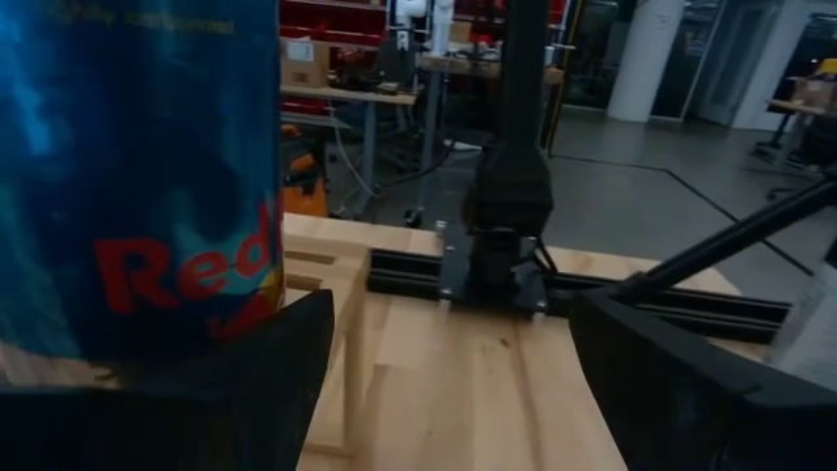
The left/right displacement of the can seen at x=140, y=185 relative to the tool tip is 67 mm left.
